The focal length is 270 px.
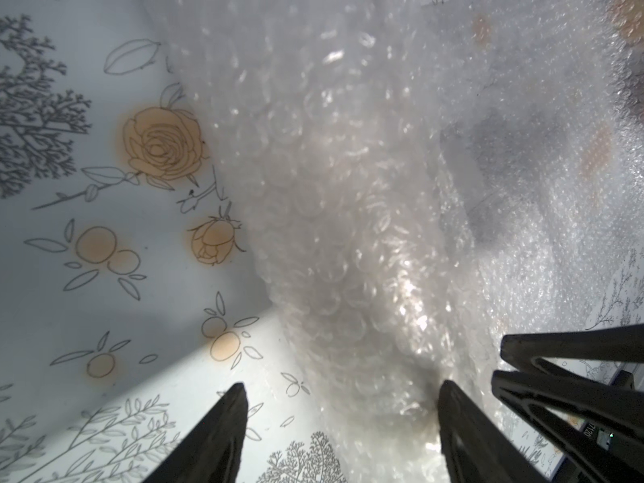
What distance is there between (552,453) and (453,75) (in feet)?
1.145

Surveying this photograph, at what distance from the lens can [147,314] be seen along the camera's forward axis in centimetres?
11.1

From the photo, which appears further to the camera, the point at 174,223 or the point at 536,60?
the point at 536,60

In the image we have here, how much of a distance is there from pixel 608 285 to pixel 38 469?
47.8 centimetres

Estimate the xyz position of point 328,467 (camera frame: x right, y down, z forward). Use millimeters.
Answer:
(4, 117, 150)

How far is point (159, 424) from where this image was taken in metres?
0.115

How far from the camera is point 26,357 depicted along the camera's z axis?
9.8 centimetres

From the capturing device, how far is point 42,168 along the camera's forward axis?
3.82 inches

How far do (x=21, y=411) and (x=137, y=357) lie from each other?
34 mm

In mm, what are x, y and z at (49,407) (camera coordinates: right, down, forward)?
(-95, 54, 101)

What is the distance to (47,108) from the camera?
9.7 centimetres

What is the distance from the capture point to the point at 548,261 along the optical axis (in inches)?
9.28

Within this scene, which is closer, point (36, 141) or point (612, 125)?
point (36, 141)

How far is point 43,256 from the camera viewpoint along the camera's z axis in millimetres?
98

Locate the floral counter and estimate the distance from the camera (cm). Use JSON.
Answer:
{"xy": [33, 272], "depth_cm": 9.8}

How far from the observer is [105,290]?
0.347 ft

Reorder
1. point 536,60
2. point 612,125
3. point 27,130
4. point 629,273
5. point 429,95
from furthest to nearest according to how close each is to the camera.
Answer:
1. point 629,273
2. point 612,125
3. point 536,60
4. point 429,95
5. point 27,130

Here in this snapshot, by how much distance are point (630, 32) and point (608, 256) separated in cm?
21.7
